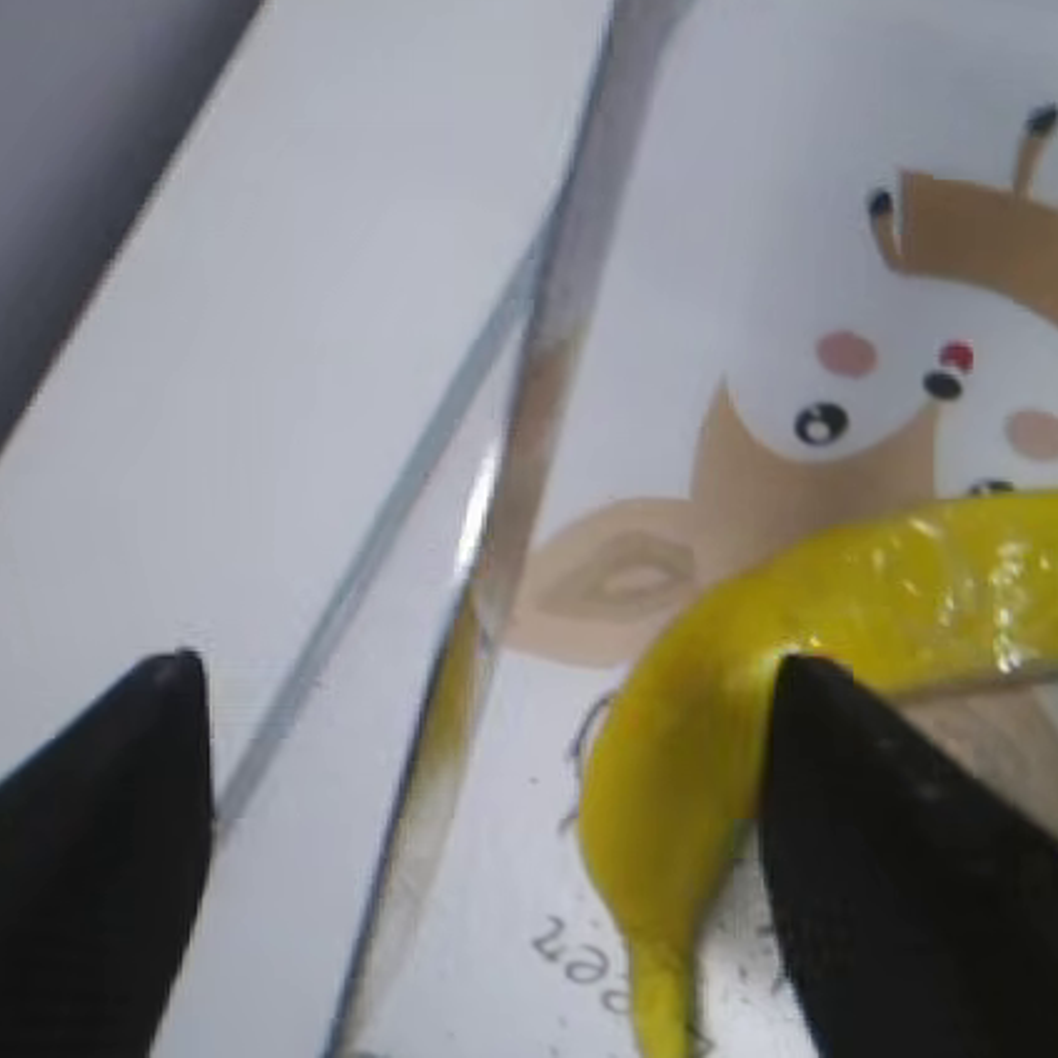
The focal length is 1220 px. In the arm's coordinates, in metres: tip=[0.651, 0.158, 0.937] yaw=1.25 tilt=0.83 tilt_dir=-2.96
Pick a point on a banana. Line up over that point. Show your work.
Banana: at (852, 607)
Going straight down, the gripper lands at: (823, 819)
Error right in the image ≈ 0.013 m
Error up in the image ≈ 0.038 m
Image right, in the arm's axes = (cos(yaw), sin(yaw)) = (cos(1.25), sin(1.25)) = (0.315, 0.949)
Image up, in the arm's axes = (-sin(yaw), cos(yaw)) = (-0.949, 0.315)
Move = error right * image right + error up * image up = 0.013 * (0.315, 0.949) + 0.038 * (-0.949, 0.315) = (-0.032, 0.024) m
Target = tip + move = (0.651, 0.158) + (-0.032, 0.024) = (0.619, 0.182) m
Distance to move = sqrt((-0.032)^2 + 0.024^2) = 0.040 m
Lined up to begin with (within 0.02 m)? 0.040 >= 0.02, so no
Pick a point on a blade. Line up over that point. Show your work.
Blade: at (540, 435)
Going straight down, the gripper lands at: (823, 819)
Error right in the image ≈ -0.059 m
Error up in the image ≈ 0.088 m
Image right, in the arm's axes = (cos(yaw), sin(yaw)) = (cos(1.25), sin(1.25)) = (0.315, 0.949)
Image up, in the arm's axes = (-sin(yaw), cos(yaw)) = (-0.949, 0.315)
Move = error right * image right + error up * image up = -0.059 * (0.315, 0.949) + 0.088 * (-0.949, 0.315) = (-0.102, -0.028) m
Target = tip + move = (0.651, 0.158) + (-0.102, -0.028) = (0.549, 0.130) m
Distance to move = sqrt((-0.102)^2 + (-0.028)^2) = 0.106 m
Lined up to begin with (within 0.02 m)? 0.106 >= 0.02, so no
